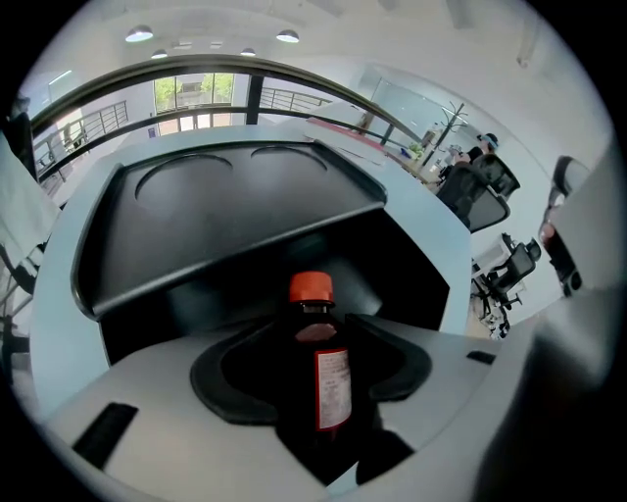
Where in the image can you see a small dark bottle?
(320, 377)

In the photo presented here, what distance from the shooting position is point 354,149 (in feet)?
1.40

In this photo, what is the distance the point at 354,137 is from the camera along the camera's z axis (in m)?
0.41

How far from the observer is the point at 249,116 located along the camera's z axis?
547 millimetres

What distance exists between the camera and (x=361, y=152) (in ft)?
1.40

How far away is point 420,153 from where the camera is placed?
1.41 m

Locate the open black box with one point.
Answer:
[235, 212]

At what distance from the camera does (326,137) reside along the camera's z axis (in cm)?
41.5
